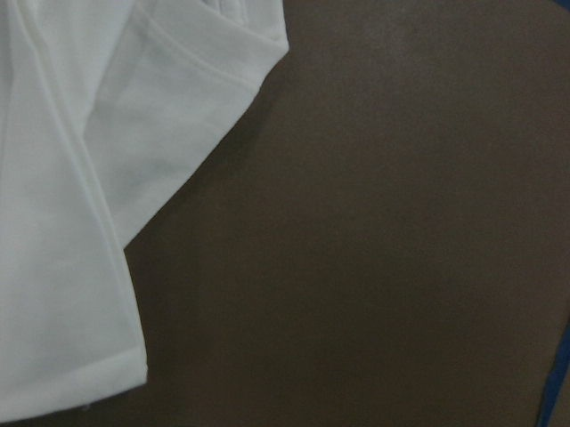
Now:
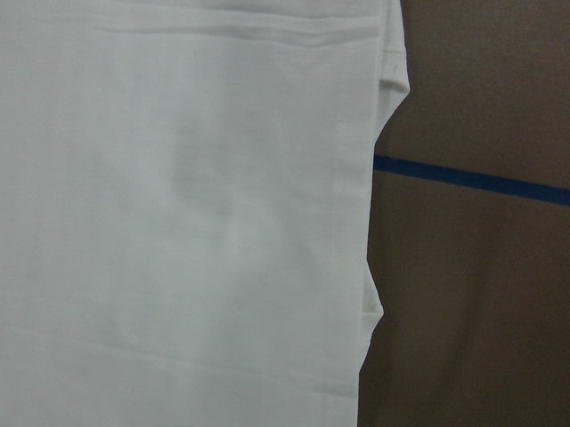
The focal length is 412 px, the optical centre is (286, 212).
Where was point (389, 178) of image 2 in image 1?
out of view
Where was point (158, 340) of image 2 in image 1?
out of view
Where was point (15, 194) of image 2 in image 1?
out of view
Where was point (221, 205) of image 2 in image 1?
out of view
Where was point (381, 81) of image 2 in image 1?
out of view
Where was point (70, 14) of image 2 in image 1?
out of view
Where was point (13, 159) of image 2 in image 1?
out of view
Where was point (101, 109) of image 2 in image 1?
out of view
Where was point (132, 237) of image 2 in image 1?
out of view
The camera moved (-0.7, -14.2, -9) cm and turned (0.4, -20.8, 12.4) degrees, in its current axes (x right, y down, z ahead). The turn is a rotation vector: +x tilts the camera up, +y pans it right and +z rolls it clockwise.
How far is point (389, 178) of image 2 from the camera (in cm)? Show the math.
In image 1: out of view, so can't triangulate
Estimated depth ≈ 26.7 cm
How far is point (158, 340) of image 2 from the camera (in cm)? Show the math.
In image 1: out of view, so can't triangulate
Estimated depth ≈ 28.9 cm
